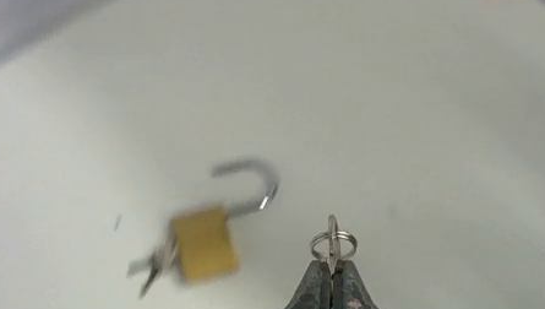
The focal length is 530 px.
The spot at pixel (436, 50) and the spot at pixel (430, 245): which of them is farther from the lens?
The spot at pixel (436, 50) is further away.
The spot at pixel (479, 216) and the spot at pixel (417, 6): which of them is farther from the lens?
The spot at pixel (417, 6) is further away.
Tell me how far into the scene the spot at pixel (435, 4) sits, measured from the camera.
Looks like 659 millimetres.
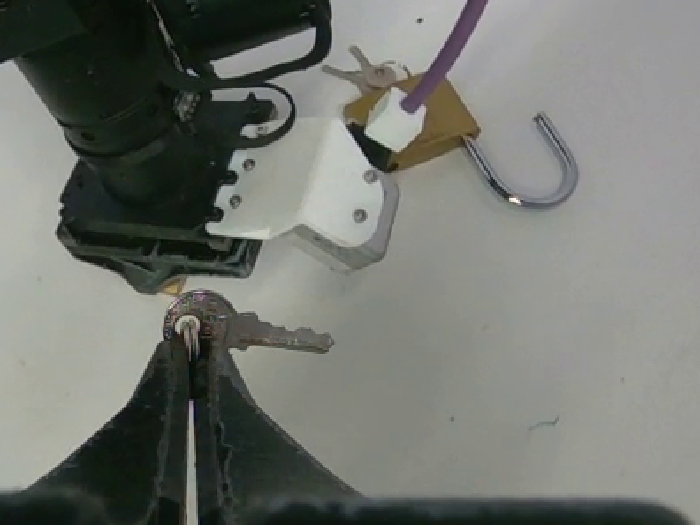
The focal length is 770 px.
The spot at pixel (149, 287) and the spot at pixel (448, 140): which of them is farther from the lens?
The spot at pixel (448, 140) is further away.
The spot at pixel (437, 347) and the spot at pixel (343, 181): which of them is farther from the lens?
The spot at pixel (437, 347) is further away.
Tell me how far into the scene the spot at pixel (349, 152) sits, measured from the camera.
Looks like 321 millimetres.
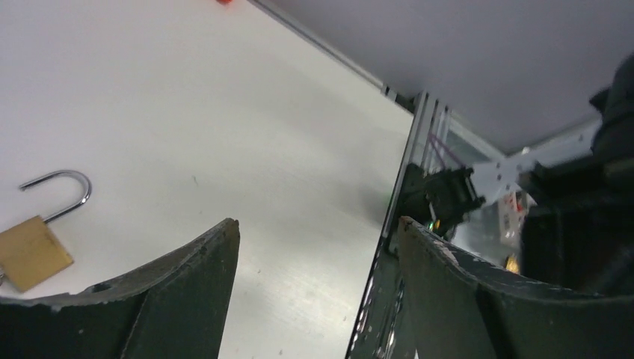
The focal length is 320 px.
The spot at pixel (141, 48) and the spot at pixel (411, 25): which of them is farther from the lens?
The spot at pixel (411, 25) is further away.
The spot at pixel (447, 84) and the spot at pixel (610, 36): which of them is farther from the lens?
The spot at pixel (447, 84) is further away.
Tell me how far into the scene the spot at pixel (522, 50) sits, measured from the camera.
Looks like 606 millimetres.
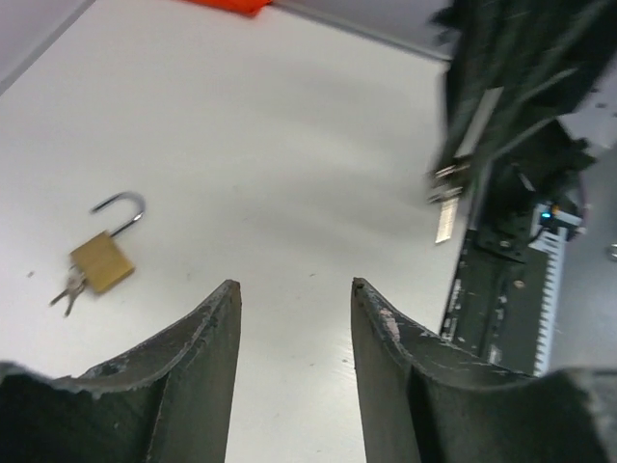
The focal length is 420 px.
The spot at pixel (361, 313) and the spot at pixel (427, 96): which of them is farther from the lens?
The spot at pixel (427, 96) is further away.
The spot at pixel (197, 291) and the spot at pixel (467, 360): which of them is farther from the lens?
The spot at pixel (197, 291) is further away.
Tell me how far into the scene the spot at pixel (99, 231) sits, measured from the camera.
Looks like 527 millimetres.
